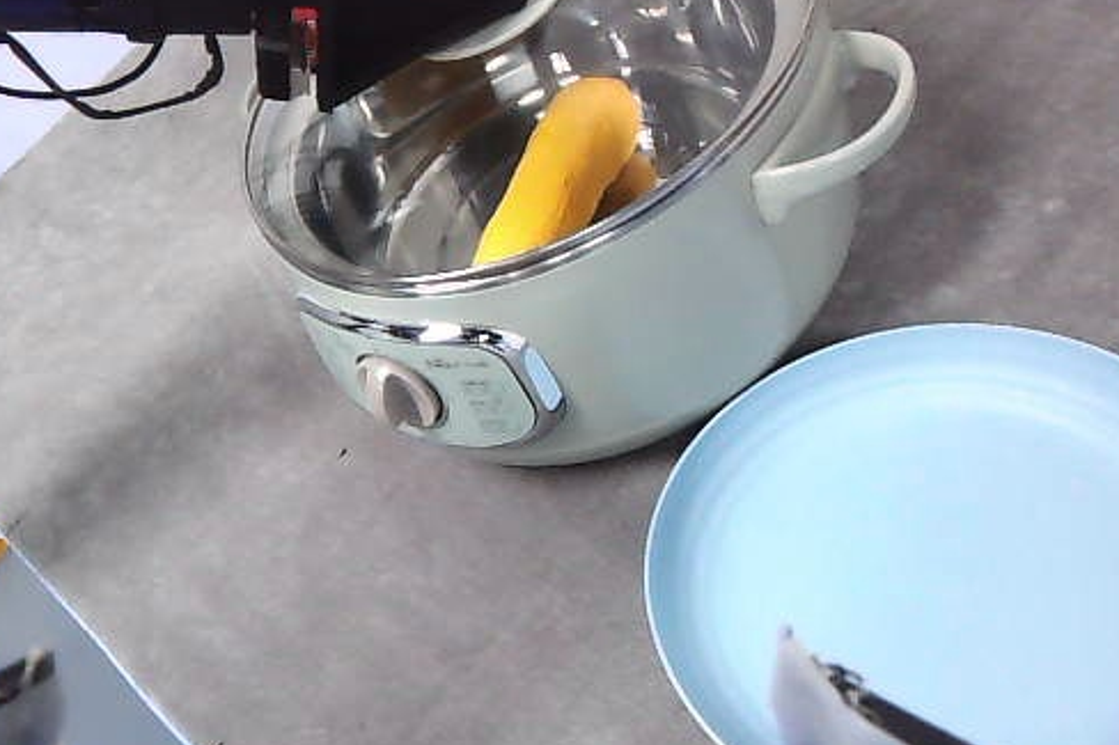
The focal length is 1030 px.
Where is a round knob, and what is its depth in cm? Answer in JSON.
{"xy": [402, 397], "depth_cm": 41.0}
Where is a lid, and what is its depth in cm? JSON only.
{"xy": [377, 191], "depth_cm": 48.9}
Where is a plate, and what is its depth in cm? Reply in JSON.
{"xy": [918, 496], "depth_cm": 38.7}
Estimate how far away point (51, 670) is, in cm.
12.4
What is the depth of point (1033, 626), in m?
0.349
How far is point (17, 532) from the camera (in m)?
0.590
